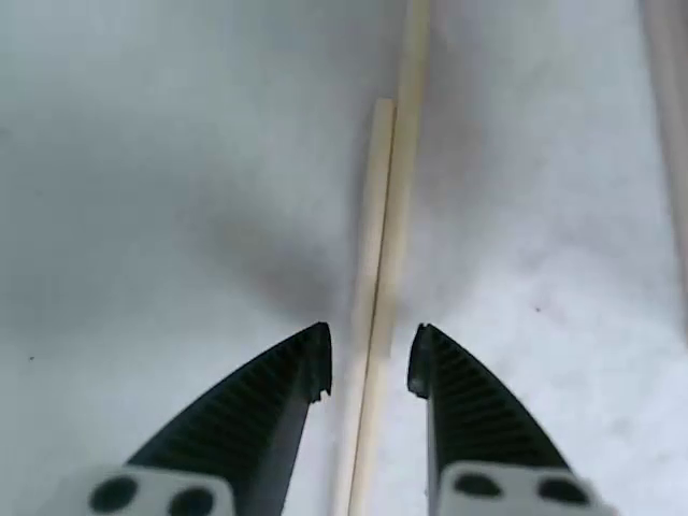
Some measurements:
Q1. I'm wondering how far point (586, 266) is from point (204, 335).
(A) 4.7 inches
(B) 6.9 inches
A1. A

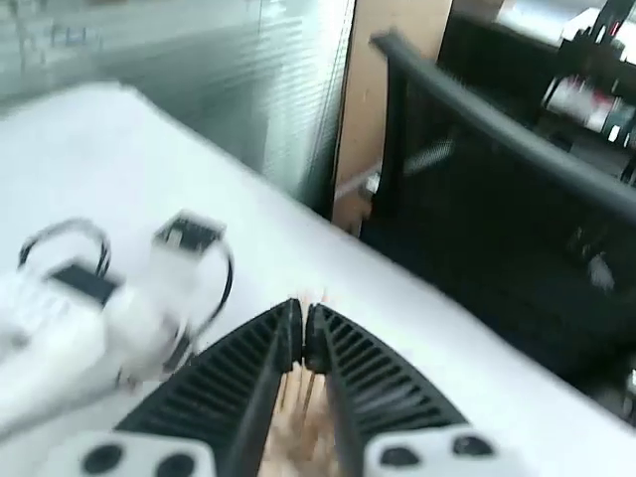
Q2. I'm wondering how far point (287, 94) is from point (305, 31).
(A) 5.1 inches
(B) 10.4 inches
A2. A

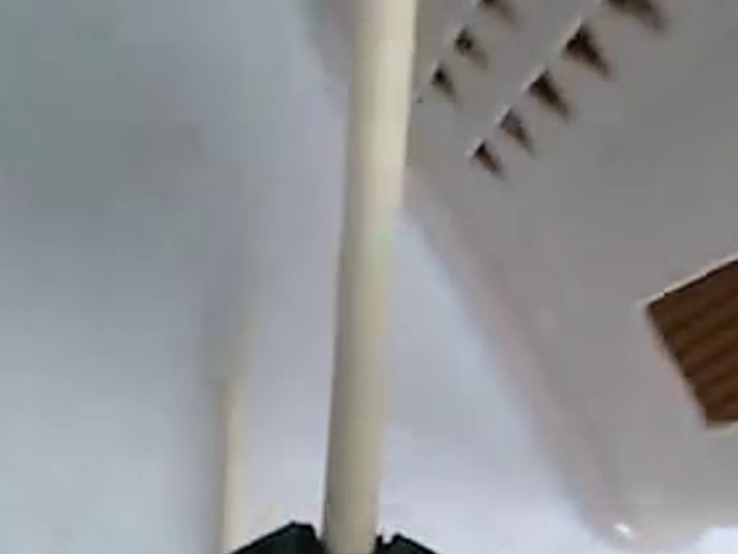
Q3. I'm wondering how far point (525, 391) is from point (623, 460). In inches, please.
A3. 1.0 inches

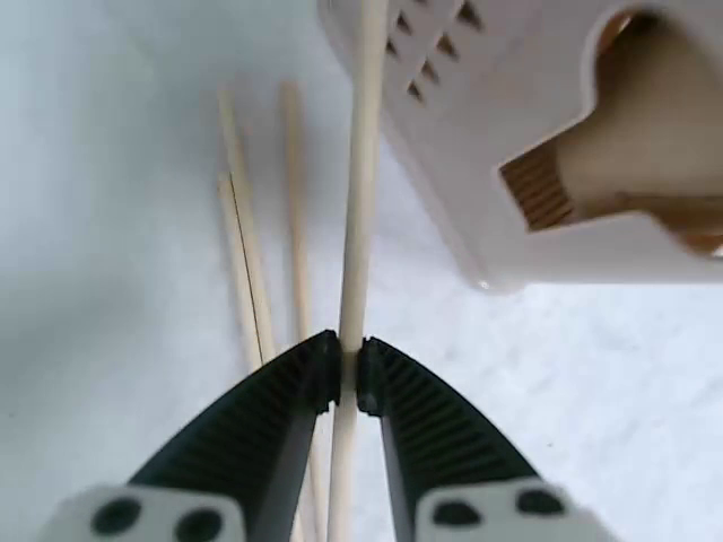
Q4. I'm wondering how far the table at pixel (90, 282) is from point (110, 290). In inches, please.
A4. 0.3 inches

